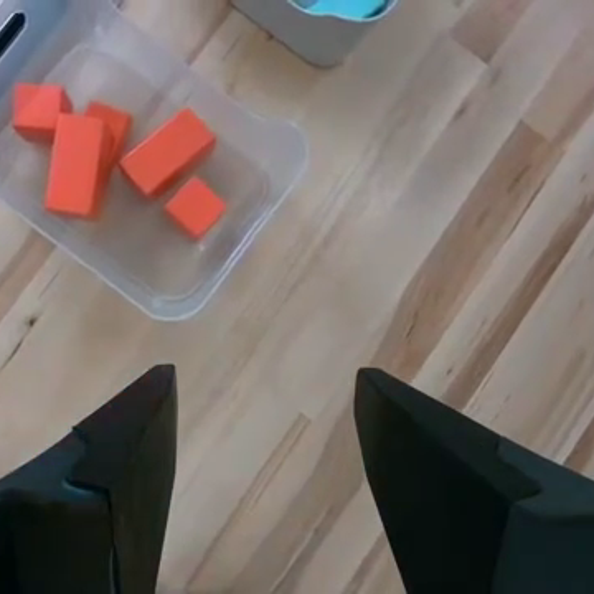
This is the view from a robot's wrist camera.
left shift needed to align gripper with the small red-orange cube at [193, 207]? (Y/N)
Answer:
Y
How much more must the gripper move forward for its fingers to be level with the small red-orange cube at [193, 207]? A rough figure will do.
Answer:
26 centimetres
